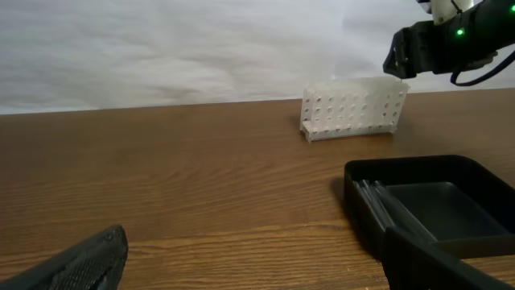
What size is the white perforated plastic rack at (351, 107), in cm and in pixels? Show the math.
Real span ≈ 18.8 cm
Opposite edges: (301, 113), (403, 102)
Span in pixels = √((403 - 301)² + (113 - 102)²) = 103 px
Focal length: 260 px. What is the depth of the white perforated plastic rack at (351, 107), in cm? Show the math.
Depth = focal length · real span / span in pixels = 260 · 18.8 / 103 = 47.5 cm
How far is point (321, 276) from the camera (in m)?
0.258
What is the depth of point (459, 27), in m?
0.305
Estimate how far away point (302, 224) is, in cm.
31.5
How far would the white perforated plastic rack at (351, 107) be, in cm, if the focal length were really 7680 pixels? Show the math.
Depth = focal length · real span / span in pixels = 7680 · 18.8 / 103 = 1401.8 cm
